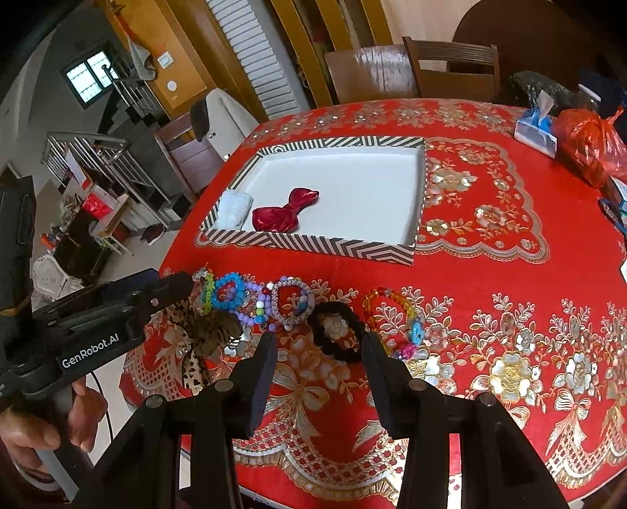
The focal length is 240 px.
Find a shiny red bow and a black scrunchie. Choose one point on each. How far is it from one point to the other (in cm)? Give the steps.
Shiny red bow: at (281, 219), depth ≈ 32.4 cm
Black scrunchie: at (329, 347), depth ≈ 22.9 cm
Offset across the image ≈ 15.9 cm
Depth offset = 32.4 - 22.9 = 9.5 cm
Total distance = √(offset across the image² + depth offset²) = √(15.9² + 9.5²) = 18.5 cm
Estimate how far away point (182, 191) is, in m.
2.039
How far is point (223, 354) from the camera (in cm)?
27.0
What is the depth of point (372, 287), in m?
0.256
